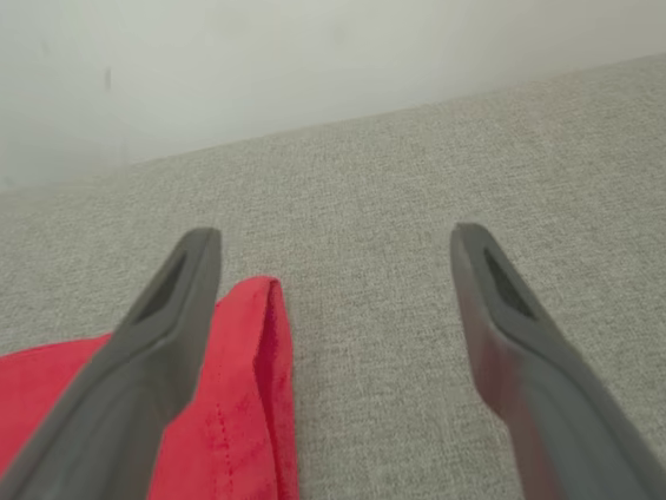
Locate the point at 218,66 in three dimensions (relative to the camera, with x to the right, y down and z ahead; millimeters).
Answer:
(-85, -139, 433)

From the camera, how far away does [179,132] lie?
18.27 inches

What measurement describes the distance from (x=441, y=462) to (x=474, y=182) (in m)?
0.13

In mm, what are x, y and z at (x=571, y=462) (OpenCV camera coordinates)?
(27, 24, 65)

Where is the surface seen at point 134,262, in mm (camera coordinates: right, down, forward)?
(-81, 5, 241)

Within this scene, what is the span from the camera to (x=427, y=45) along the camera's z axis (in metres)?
0.43

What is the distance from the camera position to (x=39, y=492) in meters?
0.06

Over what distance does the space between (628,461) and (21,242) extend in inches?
11.00

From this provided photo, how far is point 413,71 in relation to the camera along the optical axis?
43.9 cm

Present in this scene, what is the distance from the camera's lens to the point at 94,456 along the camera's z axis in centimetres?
6.8

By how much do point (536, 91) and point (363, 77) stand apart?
0.17 metres

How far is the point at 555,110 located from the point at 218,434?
221mm

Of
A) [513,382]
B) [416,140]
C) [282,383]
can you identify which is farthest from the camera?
[416,140]

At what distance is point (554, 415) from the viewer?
7.0 cm

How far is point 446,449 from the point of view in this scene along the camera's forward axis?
151 millimetres

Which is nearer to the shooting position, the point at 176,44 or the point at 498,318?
the point at 498,318

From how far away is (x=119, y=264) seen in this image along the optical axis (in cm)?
24.1

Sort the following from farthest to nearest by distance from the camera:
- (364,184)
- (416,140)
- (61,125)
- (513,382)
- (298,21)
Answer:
(61,125) → (298,21) → (416,140) → (364,184) → (513,382)

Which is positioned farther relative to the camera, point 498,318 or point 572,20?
point 572,20

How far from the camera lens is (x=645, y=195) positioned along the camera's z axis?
0.21 metres

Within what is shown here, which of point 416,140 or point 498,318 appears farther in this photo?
point 416,140

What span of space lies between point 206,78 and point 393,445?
0.35m

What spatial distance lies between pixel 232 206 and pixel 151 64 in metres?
0.23
